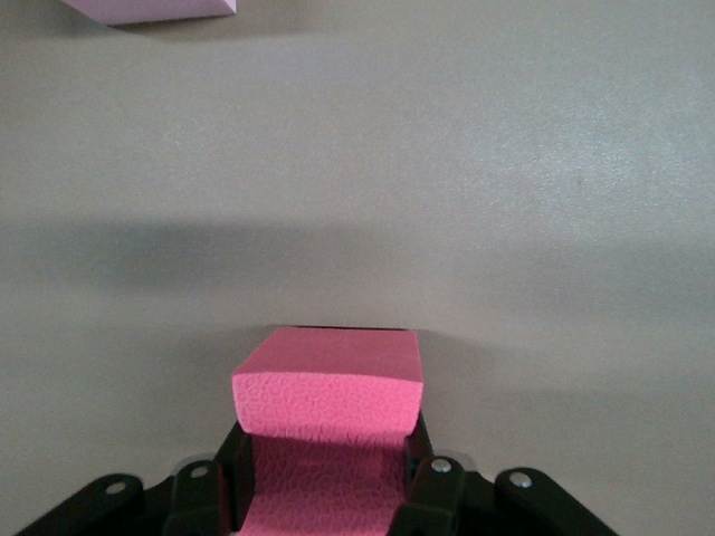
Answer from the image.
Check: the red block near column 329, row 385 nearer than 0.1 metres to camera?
no

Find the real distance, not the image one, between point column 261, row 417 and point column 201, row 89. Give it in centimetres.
Straight line: 14.0 centimetres.

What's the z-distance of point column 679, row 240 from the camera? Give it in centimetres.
18.1 centimetres.

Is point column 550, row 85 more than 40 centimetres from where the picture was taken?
no

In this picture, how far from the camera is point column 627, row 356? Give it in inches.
It's 7.4 inches away.

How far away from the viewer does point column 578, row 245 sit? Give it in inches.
7.2 inches from the camera.

